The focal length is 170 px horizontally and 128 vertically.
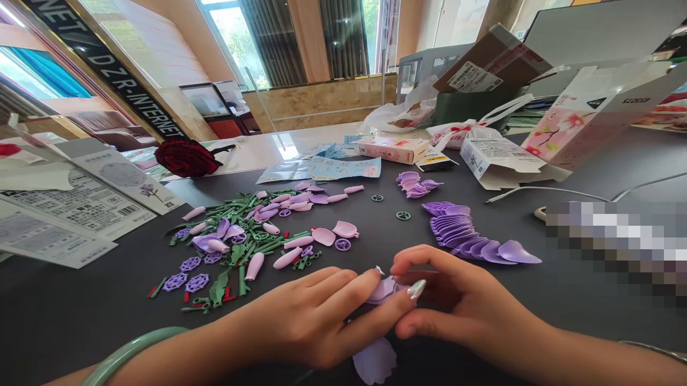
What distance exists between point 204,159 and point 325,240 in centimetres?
53.8

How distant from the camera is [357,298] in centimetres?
11.8

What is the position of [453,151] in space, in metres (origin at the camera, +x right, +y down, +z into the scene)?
(0.326, -0.163, 0.493)

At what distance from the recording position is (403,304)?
122 mm

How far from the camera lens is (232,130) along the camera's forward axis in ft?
10.19

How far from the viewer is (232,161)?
2.572 feet

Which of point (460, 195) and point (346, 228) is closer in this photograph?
point (346, 228)

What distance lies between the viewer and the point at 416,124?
763 millimetres

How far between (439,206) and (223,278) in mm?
350

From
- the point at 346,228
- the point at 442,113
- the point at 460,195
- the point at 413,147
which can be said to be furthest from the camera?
the point at 442,113

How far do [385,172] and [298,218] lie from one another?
26.3cm

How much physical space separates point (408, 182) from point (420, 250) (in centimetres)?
24.7

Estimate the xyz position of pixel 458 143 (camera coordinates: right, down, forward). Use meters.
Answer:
(0.339, -0.196, 0.494)

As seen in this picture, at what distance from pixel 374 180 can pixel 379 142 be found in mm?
179

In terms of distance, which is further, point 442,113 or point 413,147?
point 442,113

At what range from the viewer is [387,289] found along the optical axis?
0.447ft

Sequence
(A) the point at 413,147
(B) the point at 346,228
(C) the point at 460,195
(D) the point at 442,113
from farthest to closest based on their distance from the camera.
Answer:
(D) the point at 442,113 → (A) the point at 413,147 → (C) the point at 460,195 → (B) the point at 346,228

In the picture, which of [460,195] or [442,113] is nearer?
[460,195]

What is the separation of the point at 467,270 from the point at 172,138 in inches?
149.48

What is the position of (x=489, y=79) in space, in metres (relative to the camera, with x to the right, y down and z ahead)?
(0.427, -0.439, 0.487)

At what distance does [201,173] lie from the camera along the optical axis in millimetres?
549

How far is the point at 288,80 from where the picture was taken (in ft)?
6.97

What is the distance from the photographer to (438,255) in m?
0.14
